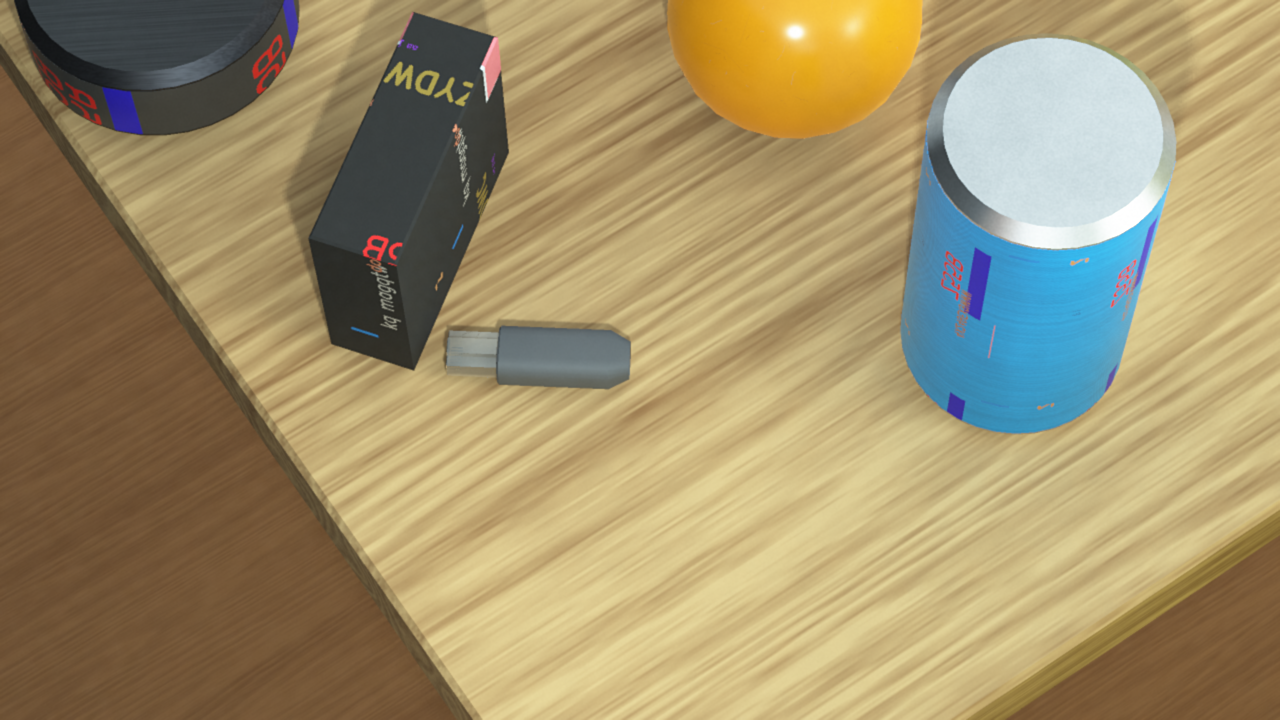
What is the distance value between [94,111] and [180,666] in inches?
34.56

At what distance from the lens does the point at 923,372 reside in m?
0.933

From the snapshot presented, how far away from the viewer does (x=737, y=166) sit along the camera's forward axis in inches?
38.67

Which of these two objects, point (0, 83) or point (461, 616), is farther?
point (0, 83)

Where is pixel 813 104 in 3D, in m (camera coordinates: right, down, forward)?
(0.051, -0.075, 0.942)

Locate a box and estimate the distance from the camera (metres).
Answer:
[411,191], 0.902 metres

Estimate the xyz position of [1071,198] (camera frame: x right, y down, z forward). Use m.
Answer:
(0.113, -0.042, 0.836)

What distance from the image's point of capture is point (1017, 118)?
84.7cm

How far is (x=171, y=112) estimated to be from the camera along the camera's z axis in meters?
0.974

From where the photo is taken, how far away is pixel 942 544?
925mm

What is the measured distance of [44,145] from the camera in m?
1.969

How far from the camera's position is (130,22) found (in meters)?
0.967

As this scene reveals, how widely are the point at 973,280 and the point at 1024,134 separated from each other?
44mm

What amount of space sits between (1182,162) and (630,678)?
238 mm

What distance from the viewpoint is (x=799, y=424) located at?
943 mm

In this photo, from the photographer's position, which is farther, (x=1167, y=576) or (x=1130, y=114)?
(x=1167, y=576)

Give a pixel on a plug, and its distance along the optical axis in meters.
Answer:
(541, 356), 0.939 meters

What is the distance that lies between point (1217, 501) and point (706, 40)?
201 millimetres

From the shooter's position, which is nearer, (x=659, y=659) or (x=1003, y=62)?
(x=1003, y=62)
